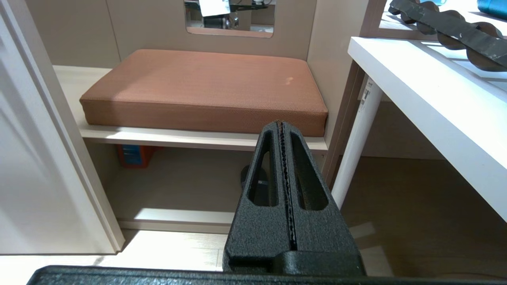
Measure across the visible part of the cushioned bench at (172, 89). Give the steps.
True size ≈ 65.5 cm
Edges: (92, 85), (322, 97)
Size in pixels = sqrt((322 - 92)^2 + (97 - 85)^2) = 230 px
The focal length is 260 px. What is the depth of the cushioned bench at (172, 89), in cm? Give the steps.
Distance from the camera = focal length * true size / size in pixels = 260 * 65.5 / 230 = 74.0 cm
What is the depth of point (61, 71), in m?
0.98
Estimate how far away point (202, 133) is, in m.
0.72
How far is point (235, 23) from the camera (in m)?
1.02
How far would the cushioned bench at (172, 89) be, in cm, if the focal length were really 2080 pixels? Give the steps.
Distance from the camera = focal length * true size / size in pixels = 2080 * 65.5 / 230 = 592.3 cm
